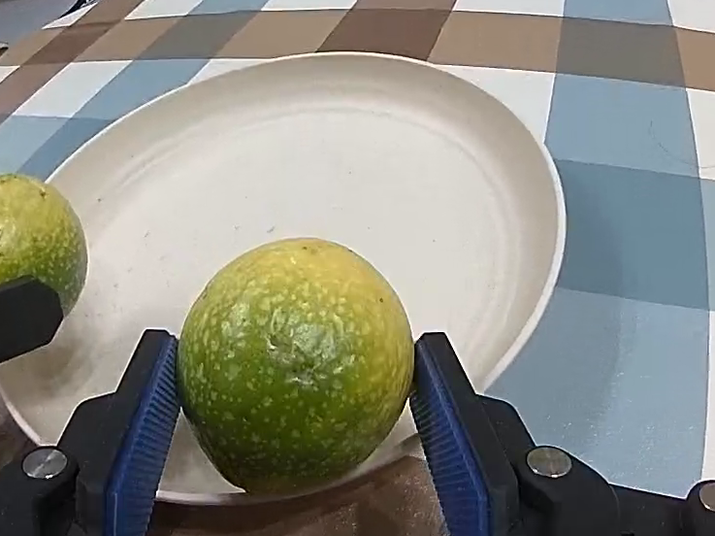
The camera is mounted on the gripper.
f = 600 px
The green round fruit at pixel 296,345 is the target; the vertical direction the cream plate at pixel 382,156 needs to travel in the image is down.
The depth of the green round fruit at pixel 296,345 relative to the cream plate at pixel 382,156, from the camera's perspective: closer.
